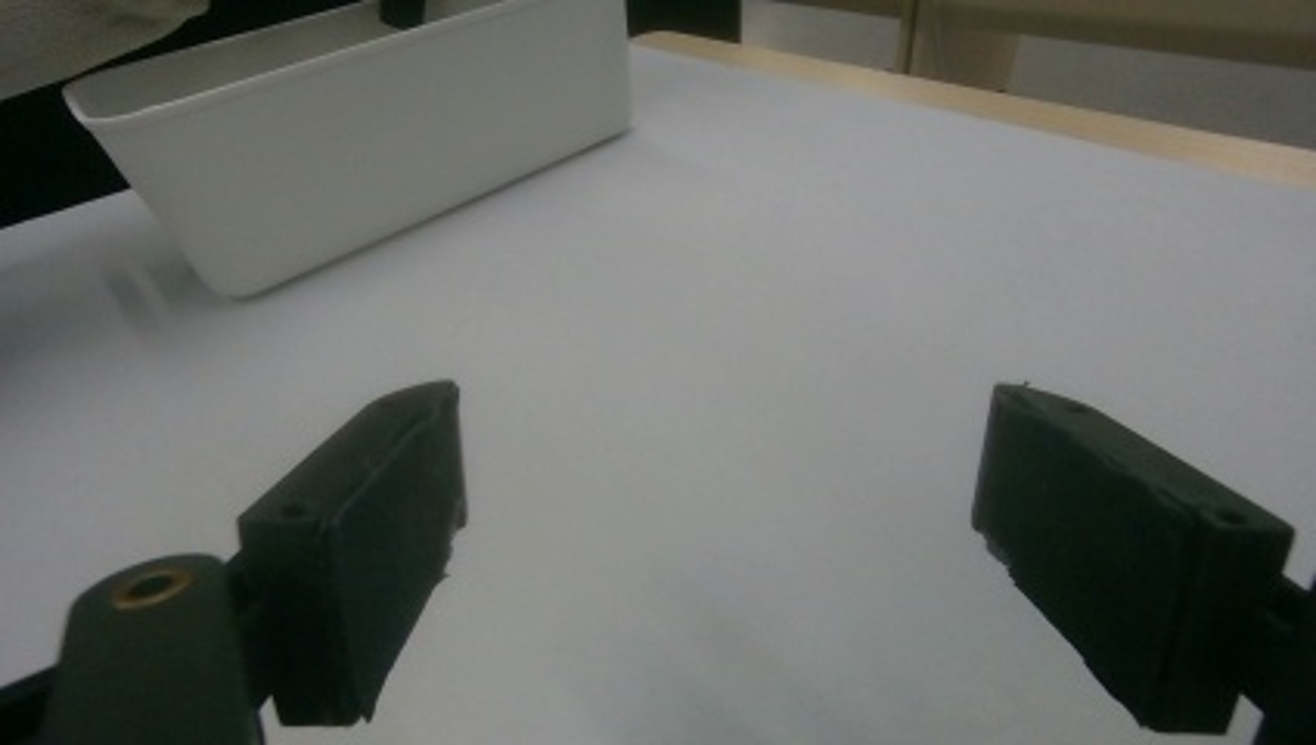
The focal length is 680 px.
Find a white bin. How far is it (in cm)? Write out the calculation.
Pixel: (386, 128)
Opposite edges: (138, 194), (627, 61)
Apparent span = sqrt((627 - 138)**2 + (194 - 61)**2) = 507 px
True span ~ 25.8 cm
Depth = focal length * true span / apparent span = 680 * 25.8 / 507 = 34.6 cm
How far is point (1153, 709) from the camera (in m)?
0.072
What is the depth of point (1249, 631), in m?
0.067
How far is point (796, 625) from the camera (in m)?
0.181
